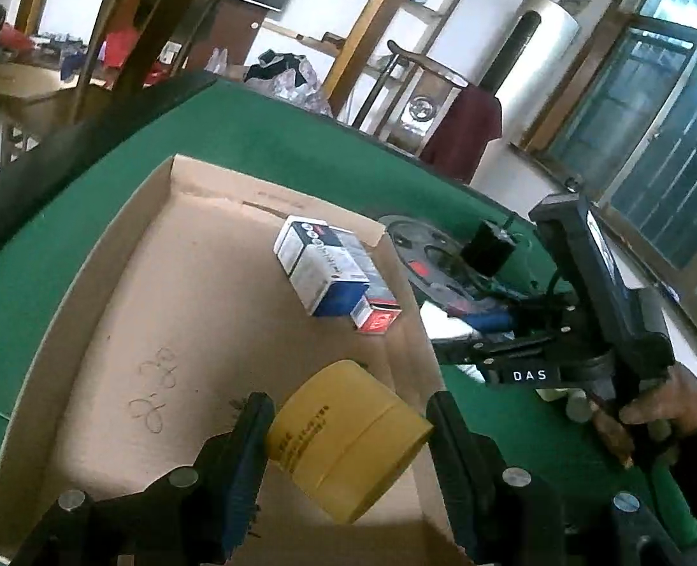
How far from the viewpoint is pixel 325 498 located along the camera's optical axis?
94mm

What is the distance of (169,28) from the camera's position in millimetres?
755

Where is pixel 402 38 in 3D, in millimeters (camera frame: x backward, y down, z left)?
(-1937, -1423, -315)

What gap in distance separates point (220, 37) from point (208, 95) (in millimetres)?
1751

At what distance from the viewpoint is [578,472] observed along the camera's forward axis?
0.267 metres

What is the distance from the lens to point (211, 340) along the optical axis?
20.8 centimetres

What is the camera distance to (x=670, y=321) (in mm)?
1005

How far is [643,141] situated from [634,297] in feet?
5.985

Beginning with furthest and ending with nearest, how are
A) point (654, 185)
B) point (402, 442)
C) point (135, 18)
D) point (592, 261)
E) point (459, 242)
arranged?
point (135, 18) > point (654, 185) > point (459, 242) > point (592, 261) > point (402, 442)

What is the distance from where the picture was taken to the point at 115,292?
19.5cm

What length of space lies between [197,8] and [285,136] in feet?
6.301

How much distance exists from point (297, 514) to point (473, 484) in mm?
112

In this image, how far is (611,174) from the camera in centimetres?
153.5

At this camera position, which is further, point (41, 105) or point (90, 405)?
point (41, 105)

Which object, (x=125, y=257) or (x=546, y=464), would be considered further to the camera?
(x=546, y=464)

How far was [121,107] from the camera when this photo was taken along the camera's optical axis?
0.375m

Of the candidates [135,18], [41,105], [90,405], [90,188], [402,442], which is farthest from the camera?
[135,18]

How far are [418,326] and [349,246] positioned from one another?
0.078m

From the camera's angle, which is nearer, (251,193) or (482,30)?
(251,193)

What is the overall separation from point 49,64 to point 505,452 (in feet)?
8.099

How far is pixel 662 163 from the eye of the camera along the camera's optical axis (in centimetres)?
129.8

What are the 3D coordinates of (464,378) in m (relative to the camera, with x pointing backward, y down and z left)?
(-0.293, 0.075, -0.092)

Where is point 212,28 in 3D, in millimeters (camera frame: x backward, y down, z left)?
(-1776, -1448, 757)
